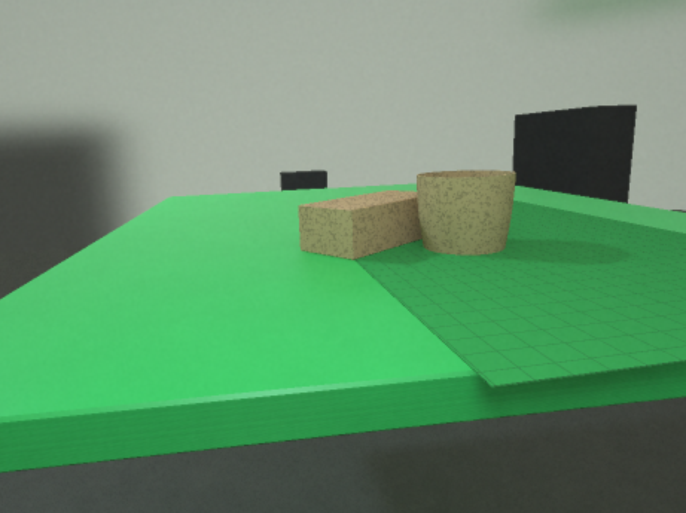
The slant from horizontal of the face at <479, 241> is 81°.
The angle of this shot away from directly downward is 77°.
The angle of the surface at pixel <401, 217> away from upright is 0°.
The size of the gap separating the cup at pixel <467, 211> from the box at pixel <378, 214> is 0.3 in.
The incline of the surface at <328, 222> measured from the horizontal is 90°.
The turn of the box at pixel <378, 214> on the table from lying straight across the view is 49°.
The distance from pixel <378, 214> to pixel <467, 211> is 3.5 in.
